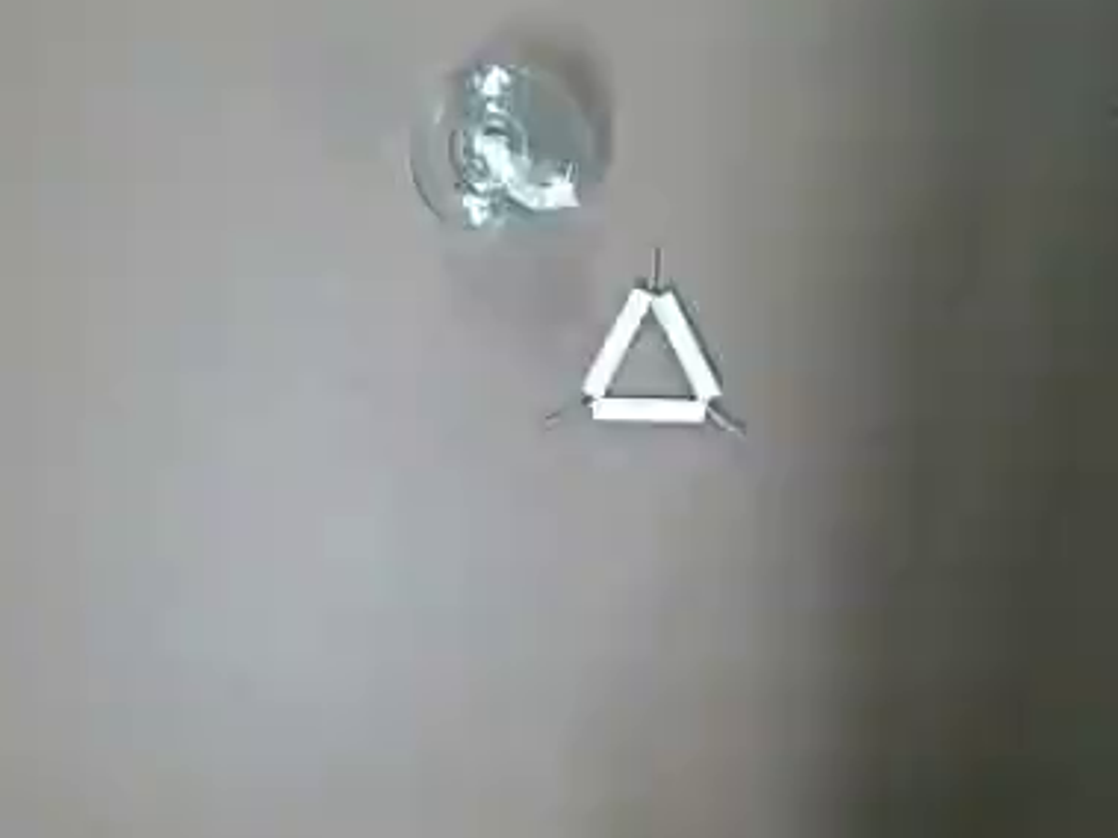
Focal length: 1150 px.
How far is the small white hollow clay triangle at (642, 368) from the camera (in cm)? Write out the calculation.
True size ≈ 6.2 cm
Opposite edges: (583, 398), (697, 342)
Apparent size = sqrt((697 - 583)^2 + (398 - 342)^2) = 127 px
Distance from the camera = focal length * true size / apparent size = 1150 * 6.2 / 127 = 56.1 cm
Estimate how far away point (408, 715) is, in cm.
62.7
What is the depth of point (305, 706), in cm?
63.1
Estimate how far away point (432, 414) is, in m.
0.583
